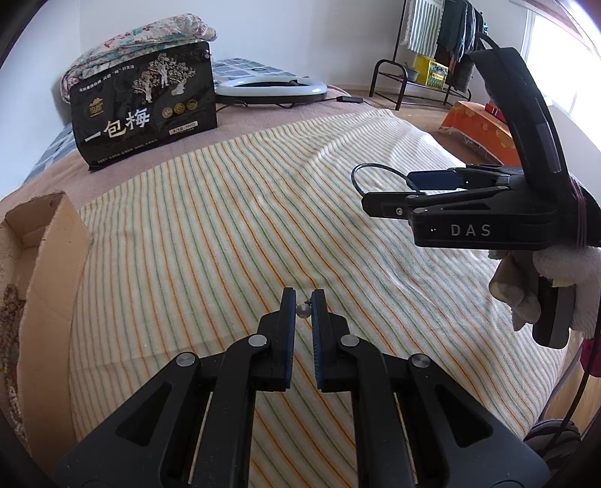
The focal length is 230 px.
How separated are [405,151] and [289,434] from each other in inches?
14.30

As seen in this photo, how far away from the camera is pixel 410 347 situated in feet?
0.44

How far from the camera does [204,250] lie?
6.74 inches

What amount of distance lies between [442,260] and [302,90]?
381 millimetres

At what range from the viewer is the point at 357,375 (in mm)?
61

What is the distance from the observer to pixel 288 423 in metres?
0.10

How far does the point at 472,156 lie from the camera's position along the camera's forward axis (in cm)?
116.2

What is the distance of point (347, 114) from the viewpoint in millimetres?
379

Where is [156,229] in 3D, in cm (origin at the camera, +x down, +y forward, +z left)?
(-0.6, 18.0, 13.1)

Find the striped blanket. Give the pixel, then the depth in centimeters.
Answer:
(233, 233), 18.5 centimeters

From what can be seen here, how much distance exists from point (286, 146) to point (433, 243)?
0.748ft

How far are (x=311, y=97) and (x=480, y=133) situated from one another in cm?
138.1

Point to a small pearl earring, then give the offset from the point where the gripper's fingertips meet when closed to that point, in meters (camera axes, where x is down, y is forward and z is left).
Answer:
[302, 310], offset (0.009, 0.001, -0.001)

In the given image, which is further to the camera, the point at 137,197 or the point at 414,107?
the point at 414,107

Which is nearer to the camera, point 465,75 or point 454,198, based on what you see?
point 454,198

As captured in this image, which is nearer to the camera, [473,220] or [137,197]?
[473,220]

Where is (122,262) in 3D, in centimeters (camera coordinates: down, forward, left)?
(2.2, 15.3, 15.3)

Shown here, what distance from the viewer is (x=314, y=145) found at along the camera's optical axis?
28.5 cm

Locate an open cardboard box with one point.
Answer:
(41, 248)

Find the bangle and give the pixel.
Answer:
(361, 176)

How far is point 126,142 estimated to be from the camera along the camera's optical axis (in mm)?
247

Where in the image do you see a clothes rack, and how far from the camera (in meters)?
(396,63), 1.279 meters
